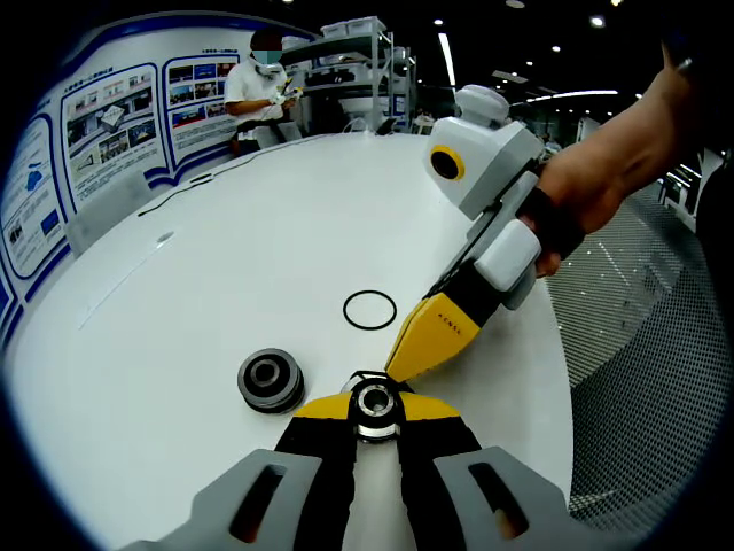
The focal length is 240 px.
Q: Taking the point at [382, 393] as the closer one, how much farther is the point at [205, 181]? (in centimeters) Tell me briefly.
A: The point at [205, 181] sits 52.7 centimetres further back.
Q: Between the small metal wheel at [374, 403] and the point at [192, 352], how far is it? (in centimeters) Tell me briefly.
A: ~15.7 centimetres
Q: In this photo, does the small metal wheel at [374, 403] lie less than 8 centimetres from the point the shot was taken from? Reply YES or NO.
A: NO
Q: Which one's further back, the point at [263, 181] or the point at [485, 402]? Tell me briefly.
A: The point at [263, 181] is more distant.
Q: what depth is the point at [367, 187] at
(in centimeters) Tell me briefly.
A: The depth is 43.9 centimetres.
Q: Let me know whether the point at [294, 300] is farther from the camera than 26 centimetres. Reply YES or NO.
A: NO
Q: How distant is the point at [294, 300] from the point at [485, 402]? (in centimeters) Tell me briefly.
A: approx 17.4 centimetres
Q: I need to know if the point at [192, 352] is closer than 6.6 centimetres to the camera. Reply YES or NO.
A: NO
